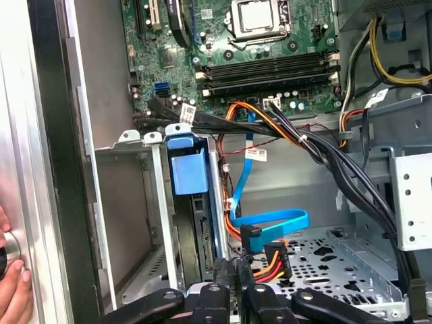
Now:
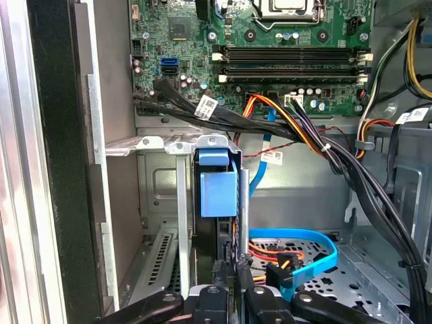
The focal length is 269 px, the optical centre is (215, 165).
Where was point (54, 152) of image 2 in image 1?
[54, 147]
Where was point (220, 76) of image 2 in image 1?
[204, 91]
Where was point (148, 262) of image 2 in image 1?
[152, 261]
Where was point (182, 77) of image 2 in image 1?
[173, 96]
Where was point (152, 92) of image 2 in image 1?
[149, 113]
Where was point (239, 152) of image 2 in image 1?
[205, 138]
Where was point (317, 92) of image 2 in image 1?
[294, 93]
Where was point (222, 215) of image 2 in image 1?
[195, 192]
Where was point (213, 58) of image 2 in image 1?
[197, 77]
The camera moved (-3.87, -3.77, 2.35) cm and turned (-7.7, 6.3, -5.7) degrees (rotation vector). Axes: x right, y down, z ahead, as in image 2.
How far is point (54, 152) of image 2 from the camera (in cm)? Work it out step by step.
Match in image 1: (54, 147)
Lens distortion: small
Corrected for the turn = (54, 147) rotated by (7.7, -6.3, 5.7) degrees = (11, 88)
Shift in y = 88 - 152 = -64 px
Pixels from centre = 88 - 165 = -77 px
Depth = (focal length · move down - pixels from centre · move ahead) / shift = (269 · (-3.77) - (-77) · 2.35) / (-64) = (-1014.13 - (-180.95)) / (-64) = -833.18 / (-64) = 13.0 cm
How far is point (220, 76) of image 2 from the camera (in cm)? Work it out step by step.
Match in image 1: (204, 91)
Lens distortion: small
Corrected for the turn = (204, 91) rotated by (7.7, -6.3, 5.7) degrees = (183, 47)
Shift in x = 183 - 220 = -37 px
Pixels from centre = 183 - 215 = -32 px
Depth = (focal length · move right - pixels from centre · move ahead) / shift = (269 · (-3.87) - (-32) · 2.35) / (-37) = (-1041.03 - (-75.2)) / (-37) = -965.83 / (-37) = 26.1 cm
